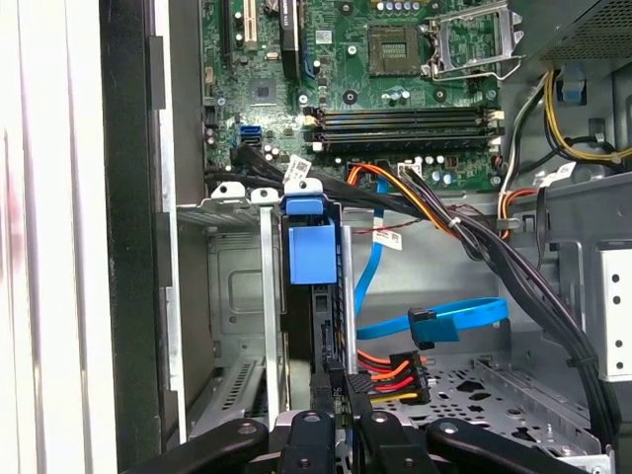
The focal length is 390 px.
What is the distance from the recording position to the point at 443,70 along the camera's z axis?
31.9 cm

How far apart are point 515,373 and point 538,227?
0.420 ft

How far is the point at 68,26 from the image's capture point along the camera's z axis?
337 millimetres

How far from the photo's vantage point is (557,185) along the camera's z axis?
25.3cm

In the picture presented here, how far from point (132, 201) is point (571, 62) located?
13.23 inches

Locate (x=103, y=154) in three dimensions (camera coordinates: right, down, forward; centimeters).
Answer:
(-8.7, -3.6, 16.1)

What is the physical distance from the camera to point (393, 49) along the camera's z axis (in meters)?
0.33

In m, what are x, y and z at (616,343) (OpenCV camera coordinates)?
(0.140, 0.047, 0.179)

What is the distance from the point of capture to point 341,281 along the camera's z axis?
0.631ft

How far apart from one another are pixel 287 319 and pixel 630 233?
7.23 inches

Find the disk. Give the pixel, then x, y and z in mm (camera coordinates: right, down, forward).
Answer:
(310,252), at (-1, 5, 180)

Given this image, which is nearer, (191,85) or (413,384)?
(413,384)

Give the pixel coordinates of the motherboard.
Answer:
(394,58)

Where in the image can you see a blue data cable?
(453,317)

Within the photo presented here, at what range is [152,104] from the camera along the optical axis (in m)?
0.17

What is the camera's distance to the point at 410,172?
0.963 ft

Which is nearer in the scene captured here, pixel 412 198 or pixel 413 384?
pixel 413 384

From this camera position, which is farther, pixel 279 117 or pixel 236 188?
pixel 279 117

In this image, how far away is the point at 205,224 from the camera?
1.020ft

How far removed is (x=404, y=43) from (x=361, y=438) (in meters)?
0.31
